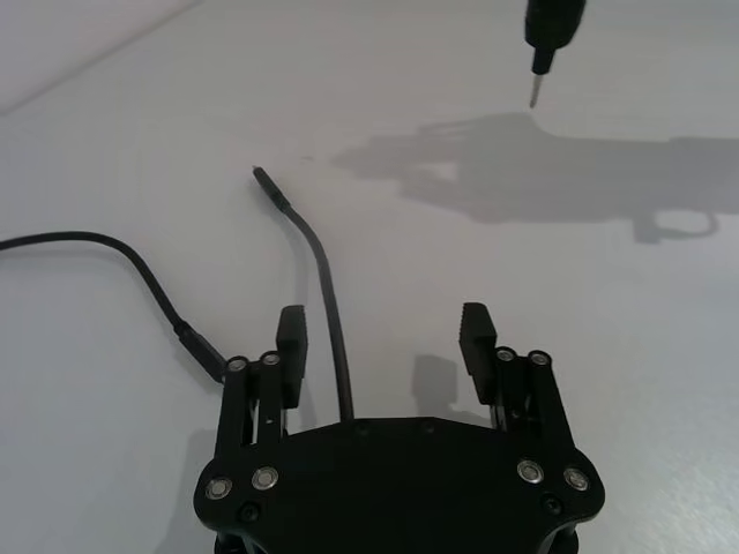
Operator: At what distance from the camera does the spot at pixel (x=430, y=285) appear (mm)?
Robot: Its depth is about 211 millimeters.
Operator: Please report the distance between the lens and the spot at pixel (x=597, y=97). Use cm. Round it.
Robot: Close to 30 centimeters.
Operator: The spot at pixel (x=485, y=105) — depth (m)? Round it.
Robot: The spot at pixel (x=485, y=105) sits about 0.31 meters away.
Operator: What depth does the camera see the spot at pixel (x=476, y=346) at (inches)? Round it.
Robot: Depth: 6 inches.
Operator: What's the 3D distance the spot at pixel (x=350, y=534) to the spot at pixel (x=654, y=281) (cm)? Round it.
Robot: Straight line: 18 centimeters.
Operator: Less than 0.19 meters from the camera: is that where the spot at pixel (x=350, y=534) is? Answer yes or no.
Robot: yes
